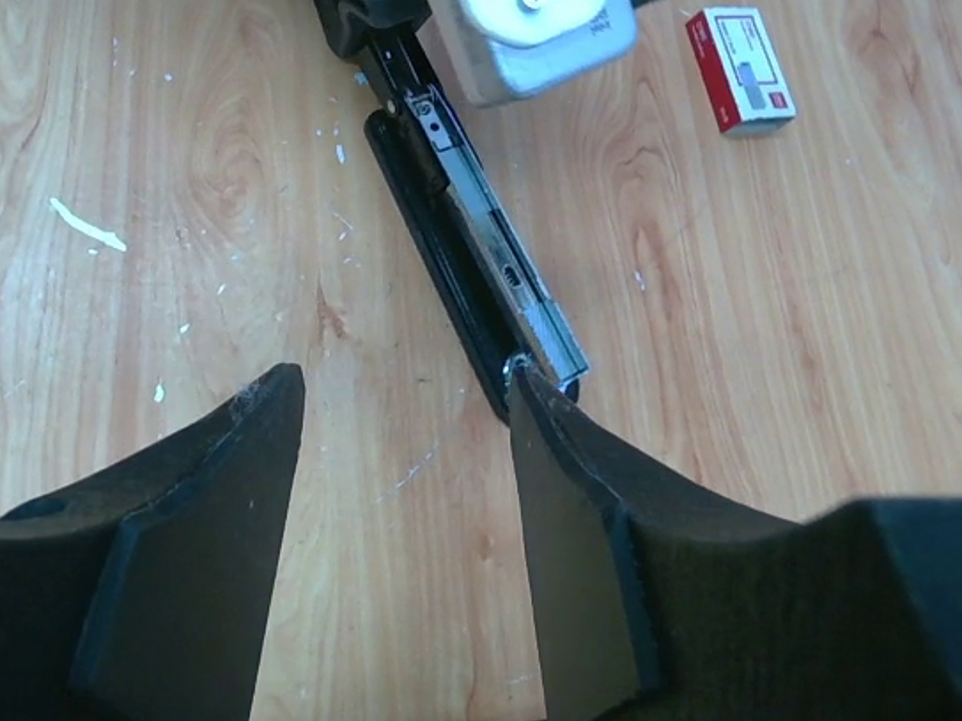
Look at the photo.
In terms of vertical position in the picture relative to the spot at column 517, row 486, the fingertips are further up.
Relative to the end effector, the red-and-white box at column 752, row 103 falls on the right.
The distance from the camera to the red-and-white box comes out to 36 centimetres.
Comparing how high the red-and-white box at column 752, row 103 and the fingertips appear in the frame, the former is higher.
